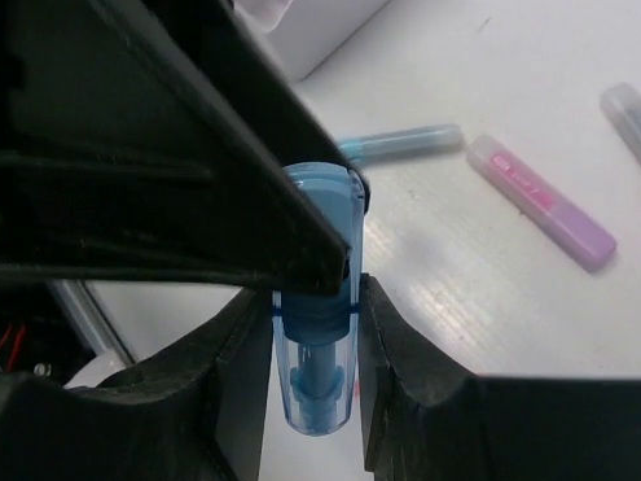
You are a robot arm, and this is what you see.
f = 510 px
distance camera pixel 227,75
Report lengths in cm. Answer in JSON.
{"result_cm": 15.7}
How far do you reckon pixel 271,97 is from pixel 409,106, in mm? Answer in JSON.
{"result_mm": 259}
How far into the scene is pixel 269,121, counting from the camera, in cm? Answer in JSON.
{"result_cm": 16.0}
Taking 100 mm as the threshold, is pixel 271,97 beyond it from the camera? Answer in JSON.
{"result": true}
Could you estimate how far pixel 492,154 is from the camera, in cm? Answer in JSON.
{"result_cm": 35.2}
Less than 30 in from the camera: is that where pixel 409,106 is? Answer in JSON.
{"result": true}
